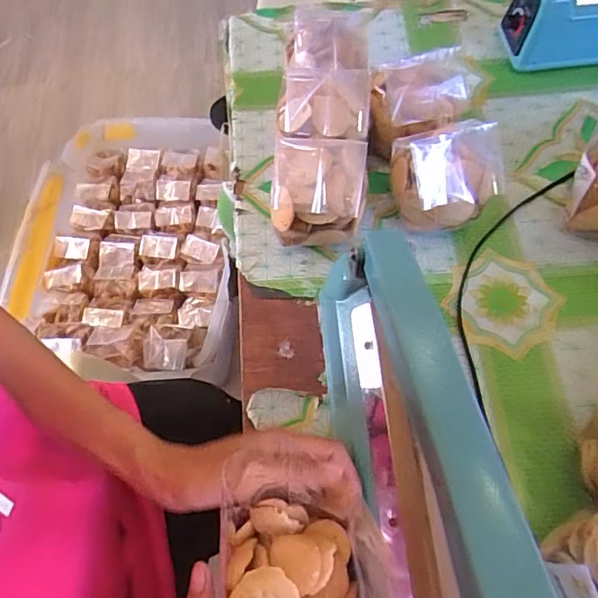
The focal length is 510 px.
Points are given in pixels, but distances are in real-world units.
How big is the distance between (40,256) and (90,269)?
0.359 ft

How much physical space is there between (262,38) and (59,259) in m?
0.688

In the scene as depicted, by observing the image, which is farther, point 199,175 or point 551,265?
point 199,175

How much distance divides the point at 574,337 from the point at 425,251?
0.496 ft

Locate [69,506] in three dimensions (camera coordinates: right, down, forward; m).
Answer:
(-0.142, 0.128, 0.317)

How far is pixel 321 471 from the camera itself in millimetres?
328

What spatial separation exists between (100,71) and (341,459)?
172.4 centimetres

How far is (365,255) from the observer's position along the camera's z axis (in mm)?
376

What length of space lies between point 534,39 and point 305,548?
56.2 centimetres

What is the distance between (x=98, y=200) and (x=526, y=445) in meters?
1.052

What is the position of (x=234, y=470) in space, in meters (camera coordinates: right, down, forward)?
(-0.041, 0.109, 0.326)

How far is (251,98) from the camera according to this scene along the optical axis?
0.592 meters

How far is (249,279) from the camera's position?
48.2cm

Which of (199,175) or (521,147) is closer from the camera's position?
(521,147)

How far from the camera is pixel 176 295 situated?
1057 mm

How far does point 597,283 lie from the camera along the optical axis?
47.4 centimetres

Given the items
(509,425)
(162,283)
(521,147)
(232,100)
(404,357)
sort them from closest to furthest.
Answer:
(404,357) → (509,425) → (521,147) → (232,100) → (162,283)

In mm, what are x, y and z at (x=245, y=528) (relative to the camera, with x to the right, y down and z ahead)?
(-35, 149, 334)

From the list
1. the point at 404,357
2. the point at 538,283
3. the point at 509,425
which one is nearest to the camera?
the point at 404,357

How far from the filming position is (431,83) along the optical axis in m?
0.485

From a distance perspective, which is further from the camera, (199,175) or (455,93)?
(199,175)

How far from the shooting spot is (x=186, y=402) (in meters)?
0.529

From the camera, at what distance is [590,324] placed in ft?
1.505
